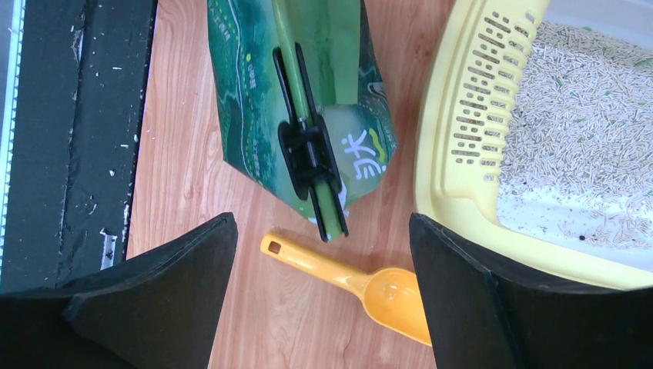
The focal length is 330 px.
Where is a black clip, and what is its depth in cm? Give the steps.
Pixel: (305, 141)
Endpoints: (282, 150), (328, 137)
Size in pixels = sqrt((328 - 282)^2 + (150 - 137)^2) = 48 px
True size: about 2.2 cm
Depth = focal length * true size / size in pixels = 330 * 2.2 / 48 = 15.1 cm
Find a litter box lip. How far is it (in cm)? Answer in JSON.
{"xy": [457, 211], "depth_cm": 25.8}
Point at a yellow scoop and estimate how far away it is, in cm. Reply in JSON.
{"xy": [386, 290], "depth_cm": 32.8}
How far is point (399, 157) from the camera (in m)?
0.353
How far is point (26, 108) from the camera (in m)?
0.326
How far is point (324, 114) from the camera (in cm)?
19.1
